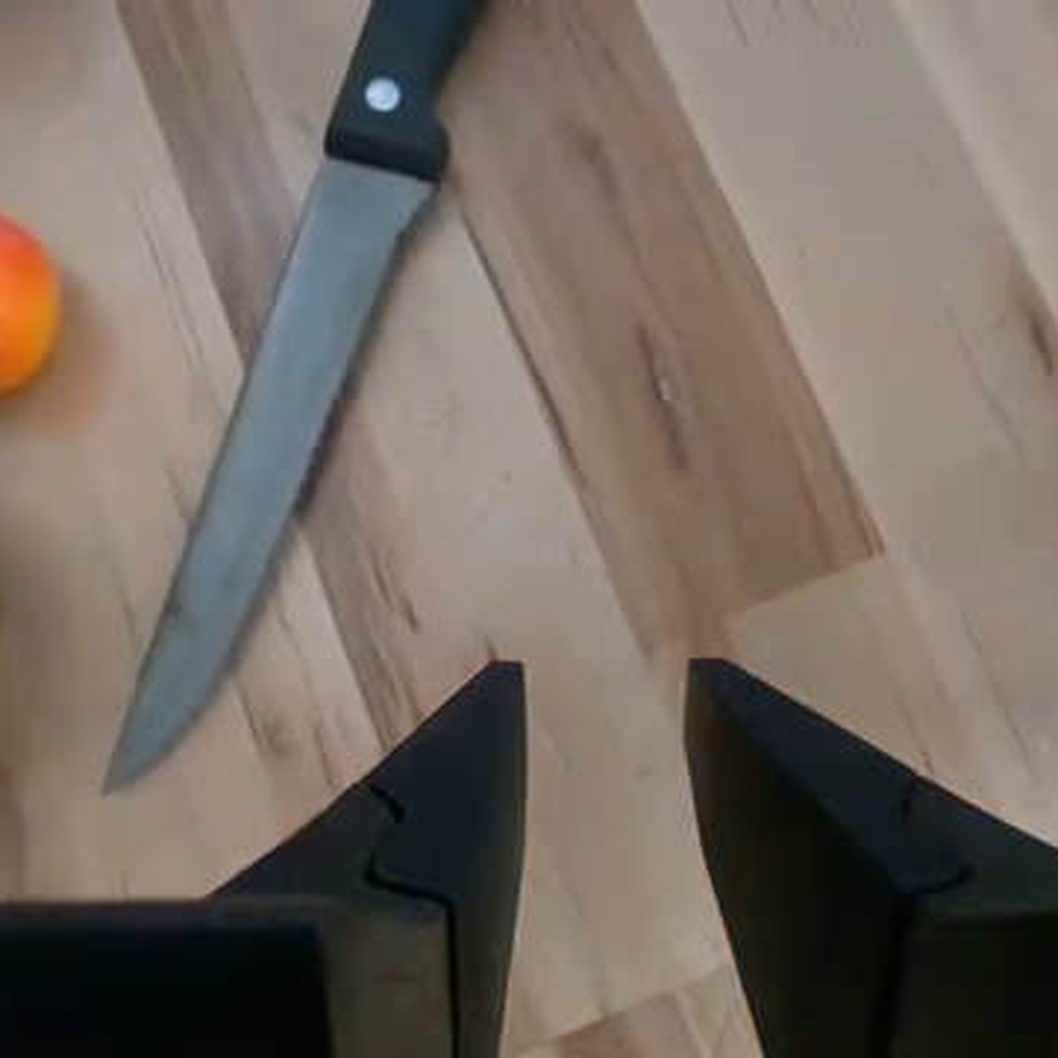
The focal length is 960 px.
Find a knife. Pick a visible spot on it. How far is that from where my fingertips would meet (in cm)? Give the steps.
Where the fingertips would meet: pixel (623, 693), depth ≈ 10.9 cm
Knife: pixel (277, 383), depth ≈ 15.7 cm
Forward = object depth - fingertip depth = 15.7 - 10.9 = 4.8 cm
Right of the fingertips ≈ -5.2 cm
Down from the fingertips ≈ -4.3 cm
Straight-line distance = √(forward² + right² + down²) = √(4.8² + (-5.2)² + (-4.3)²) = 8.3 cm
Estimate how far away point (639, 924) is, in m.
0.15
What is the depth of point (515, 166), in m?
0.17
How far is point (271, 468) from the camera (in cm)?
15.5
